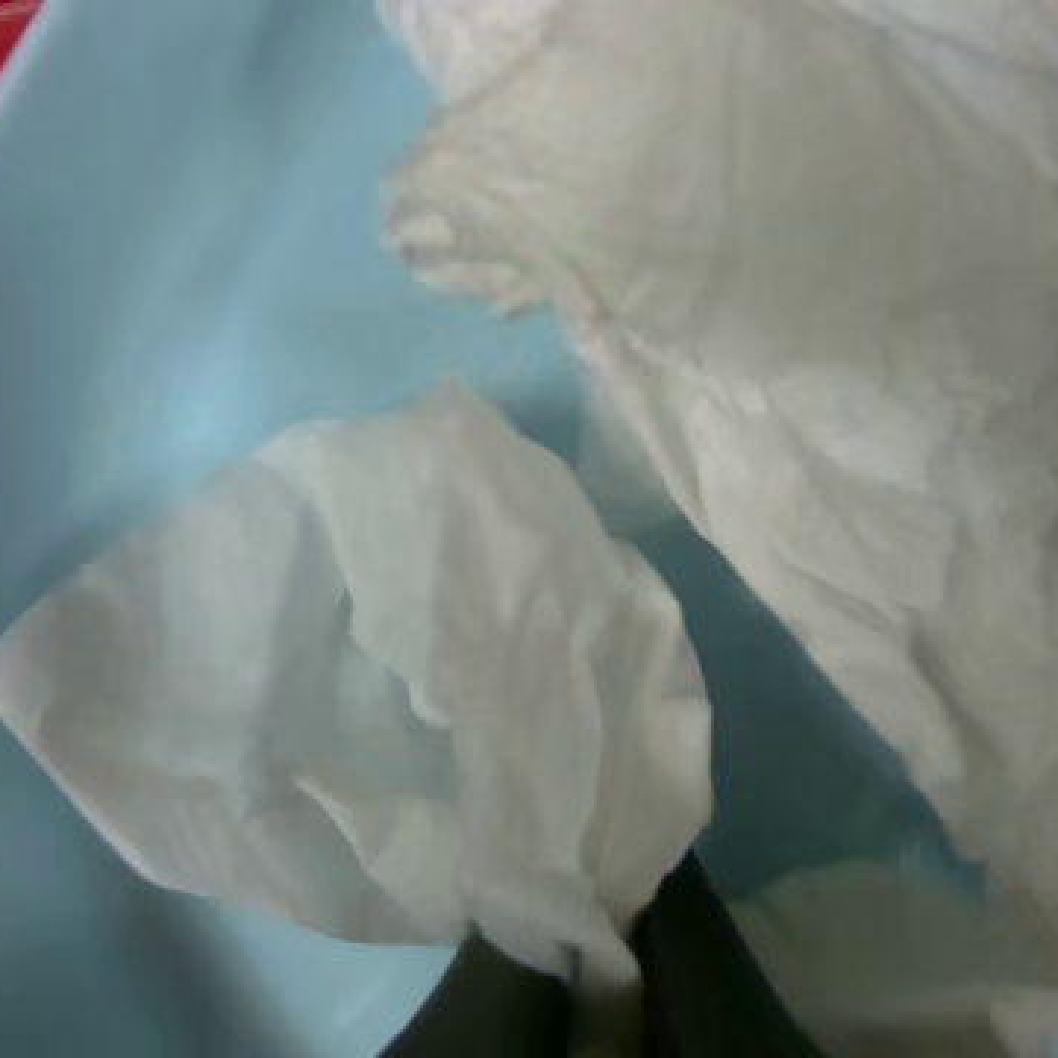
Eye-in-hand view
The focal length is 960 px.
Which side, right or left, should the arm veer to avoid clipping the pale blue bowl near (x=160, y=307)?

right

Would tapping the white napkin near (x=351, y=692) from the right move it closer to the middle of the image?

no

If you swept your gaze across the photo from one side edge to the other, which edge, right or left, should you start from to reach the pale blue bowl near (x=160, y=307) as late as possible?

right

